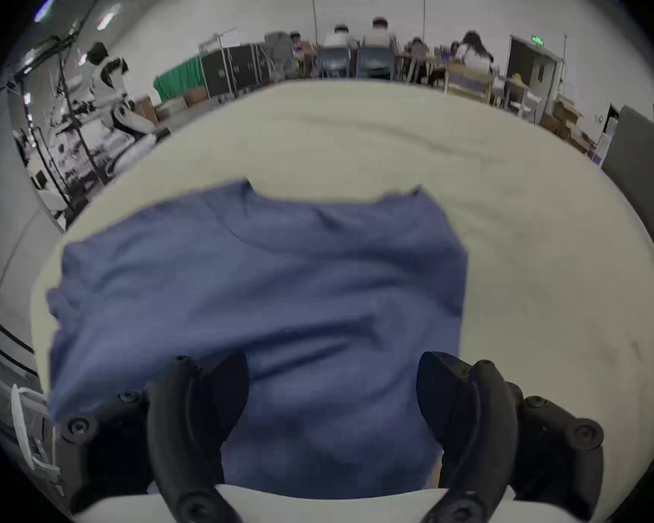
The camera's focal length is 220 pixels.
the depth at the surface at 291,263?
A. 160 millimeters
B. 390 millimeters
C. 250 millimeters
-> A
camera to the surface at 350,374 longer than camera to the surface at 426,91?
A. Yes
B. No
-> B
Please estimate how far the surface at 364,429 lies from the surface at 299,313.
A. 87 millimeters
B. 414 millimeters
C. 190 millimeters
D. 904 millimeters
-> A
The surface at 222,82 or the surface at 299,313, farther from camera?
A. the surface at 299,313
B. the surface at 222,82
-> B
